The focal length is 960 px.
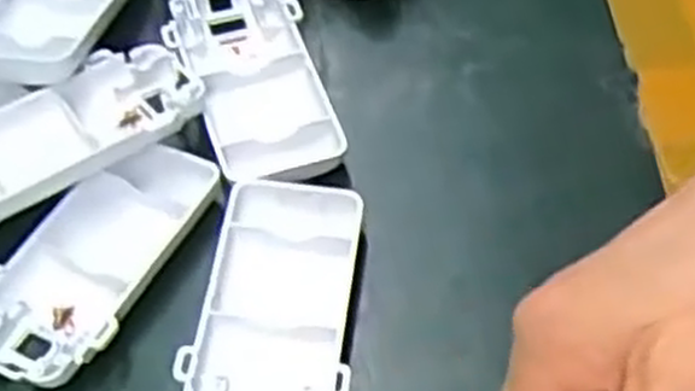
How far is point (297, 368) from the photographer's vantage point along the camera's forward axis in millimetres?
300

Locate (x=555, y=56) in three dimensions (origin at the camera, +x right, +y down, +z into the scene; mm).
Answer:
(83, -55, 383)

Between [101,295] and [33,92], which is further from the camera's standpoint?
[33,92]

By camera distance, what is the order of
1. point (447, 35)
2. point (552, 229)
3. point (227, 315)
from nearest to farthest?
point (227, 315) < point (552, 229) < point (447, 35)

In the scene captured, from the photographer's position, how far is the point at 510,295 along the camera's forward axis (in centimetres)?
32.6

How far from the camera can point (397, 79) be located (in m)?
0.376

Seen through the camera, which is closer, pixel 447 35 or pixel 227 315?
pixel 227 315

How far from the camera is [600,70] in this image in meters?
0.377

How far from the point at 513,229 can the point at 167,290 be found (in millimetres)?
122

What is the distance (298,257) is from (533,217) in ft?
0.282

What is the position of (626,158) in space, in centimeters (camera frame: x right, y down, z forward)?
(10.3, -1.4, 35.1)

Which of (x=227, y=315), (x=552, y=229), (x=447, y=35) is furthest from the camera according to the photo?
(x=447, y=35)

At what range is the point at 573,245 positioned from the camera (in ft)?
1.098

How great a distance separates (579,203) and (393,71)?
0.296ft

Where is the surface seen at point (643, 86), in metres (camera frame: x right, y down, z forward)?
(0.113, -0.042, 0.367)

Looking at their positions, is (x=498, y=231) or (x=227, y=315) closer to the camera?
(x=227, y=315)

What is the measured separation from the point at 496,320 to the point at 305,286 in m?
0.065

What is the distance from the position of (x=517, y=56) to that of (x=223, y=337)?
16.6 cm

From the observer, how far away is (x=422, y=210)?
0.342 meters

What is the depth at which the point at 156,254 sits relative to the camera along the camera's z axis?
1.074ft

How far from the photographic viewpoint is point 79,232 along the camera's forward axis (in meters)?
0.334

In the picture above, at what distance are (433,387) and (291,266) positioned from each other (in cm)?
6.2

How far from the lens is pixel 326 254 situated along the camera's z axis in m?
0.322
